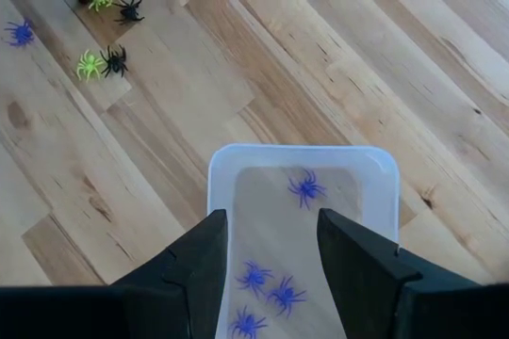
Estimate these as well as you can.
<question>Sweeping a ruler's edge bottom-to-top across the picture, which object does it meet first, the yellow-green plastic spider at column 90, row 61 or the purple spider at column 305, row 188?</question>
<answer>The purple spider.</answer>
<question>Which side of the tiny black plastic spider at column 115, row 61, left or right from the camera's view, is nearer to the purple spider at column 305, row 188 for a hand to reach in?</question>
<answer>Right.</answer>
<question>From the viewpoint of someone looking out from the camera, is the yellow-green plastic spider at column 90, row 61 on their right or left?</question>
<answer>Left.</answer>
<question>If someone meant to list the purple spider at column 305, row 188 and the yellow-green plastic spider at column 90, row 61 from left to right but mistakenly went right to left, which would they name first, the yellow-green plastic spider at column 90, row 61 or the purple spider at column 305, row 188?</question>
<answer>The purple spider.</answer>
